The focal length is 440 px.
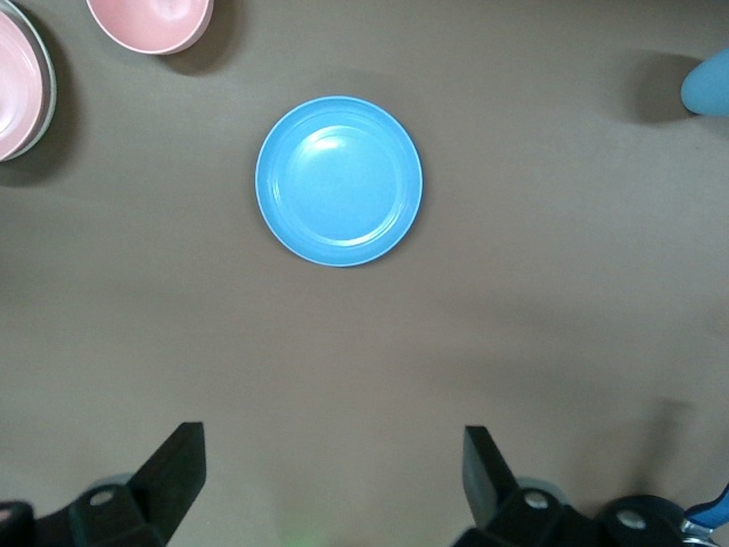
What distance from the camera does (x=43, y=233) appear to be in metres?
0.577

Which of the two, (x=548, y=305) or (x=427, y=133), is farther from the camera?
(x=548, y=305)

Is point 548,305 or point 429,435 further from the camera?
point 429,435

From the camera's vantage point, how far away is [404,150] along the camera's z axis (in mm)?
520

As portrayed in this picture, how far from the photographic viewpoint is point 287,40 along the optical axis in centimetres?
51.2

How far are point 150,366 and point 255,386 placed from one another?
0.150 m

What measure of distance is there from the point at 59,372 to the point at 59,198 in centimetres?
24.6

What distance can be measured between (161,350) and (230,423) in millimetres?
141

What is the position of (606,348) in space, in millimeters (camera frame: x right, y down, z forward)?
(314, 95, 574)

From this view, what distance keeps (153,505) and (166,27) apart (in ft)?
1.817

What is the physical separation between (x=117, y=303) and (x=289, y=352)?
24.3 cm

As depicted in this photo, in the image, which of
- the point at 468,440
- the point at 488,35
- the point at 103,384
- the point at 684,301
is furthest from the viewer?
the point at 103,384

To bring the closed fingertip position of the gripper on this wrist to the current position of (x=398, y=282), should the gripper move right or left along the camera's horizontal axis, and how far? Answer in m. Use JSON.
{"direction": "right", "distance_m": 0.050}

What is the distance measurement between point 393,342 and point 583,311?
0.815ft

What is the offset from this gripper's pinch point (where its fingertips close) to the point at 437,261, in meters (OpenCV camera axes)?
(0.100, -0.077, 0.396)

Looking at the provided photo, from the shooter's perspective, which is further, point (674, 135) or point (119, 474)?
point (119, 474)

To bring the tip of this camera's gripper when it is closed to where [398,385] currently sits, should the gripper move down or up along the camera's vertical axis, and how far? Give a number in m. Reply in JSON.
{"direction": "down", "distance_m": 0.090}

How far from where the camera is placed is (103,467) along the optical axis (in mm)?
652

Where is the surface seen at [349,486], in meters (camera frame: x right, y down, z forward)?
(-0.027, 0.307, 0.639)

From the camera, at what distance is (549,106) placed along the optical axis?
514 mm

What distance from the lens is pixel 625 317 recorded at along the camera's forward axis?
1.849 ft

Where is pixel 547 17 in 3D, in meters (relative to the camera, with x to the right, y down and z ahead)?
(0.204, -0.292, 0.494)

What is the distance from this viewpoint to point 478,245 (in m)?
0.553

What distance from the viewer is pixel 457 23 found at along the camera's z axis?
500mm

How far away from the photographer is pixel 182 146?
1.787 feet

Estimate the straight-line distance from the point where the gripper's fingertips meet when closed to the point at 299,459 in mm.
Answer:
520

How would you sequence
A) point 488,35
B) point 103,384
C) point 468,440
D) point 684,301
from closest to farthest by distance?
1. point 468,440
2. point 488,35
3. point 684,301
4. point 103,384
